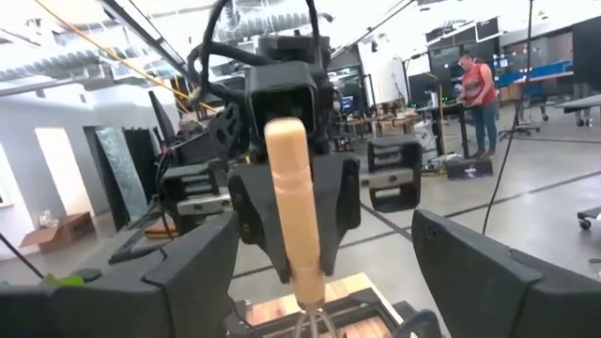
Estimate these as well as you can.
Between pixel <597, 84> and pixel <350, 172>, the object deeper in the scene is pixel <597, 84>.
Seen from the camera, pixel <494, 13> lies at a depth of 5.44 metres.
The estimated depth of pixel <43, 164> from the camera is 5.15 metres.
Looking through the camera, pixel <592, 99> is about 2.10 metres away.
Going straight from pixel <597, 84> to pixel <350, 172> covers 2.84 metres.
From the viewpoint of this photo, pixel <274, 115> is 0.22 metres away.
